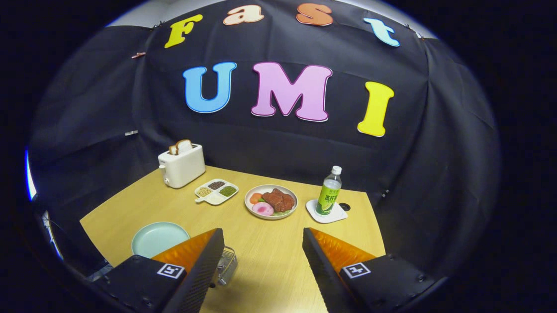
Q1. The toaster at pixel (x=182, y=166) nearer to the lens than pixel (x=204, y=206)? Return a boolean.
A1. False

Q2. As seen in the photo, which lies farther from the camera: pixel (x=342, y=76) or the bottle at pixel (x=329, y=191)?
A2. pixel (x=342, y=76)

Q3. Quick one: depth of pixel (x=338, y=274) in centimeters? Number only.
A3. 6.4

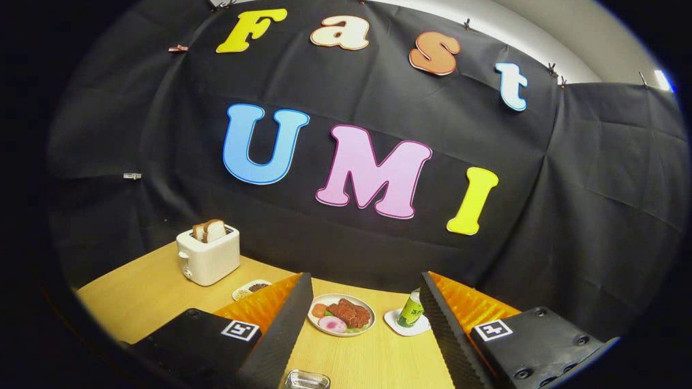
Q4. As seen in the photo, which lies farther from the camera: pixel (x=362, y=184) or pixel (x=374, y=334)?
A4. pixel (x=362, y=184)

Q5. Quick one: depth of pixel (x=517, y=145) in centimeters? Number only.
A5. 67.6

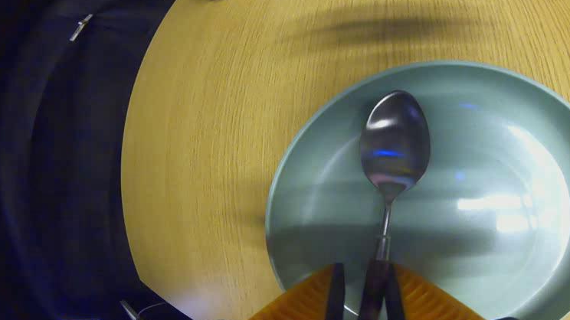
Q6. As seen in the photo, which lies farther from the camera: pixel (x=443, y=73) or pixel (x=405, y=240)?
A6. pixel (x=405, y=240)

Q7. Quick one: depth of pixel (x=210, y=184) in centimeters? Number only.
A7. 23.4

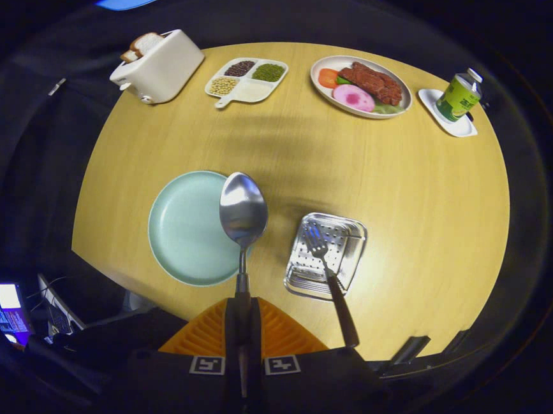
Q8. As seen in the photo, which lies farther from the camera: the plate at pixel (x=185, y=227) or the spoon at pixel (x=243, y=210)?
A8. plate

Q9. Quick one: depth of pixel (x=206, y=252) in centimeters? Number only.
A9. 32.9

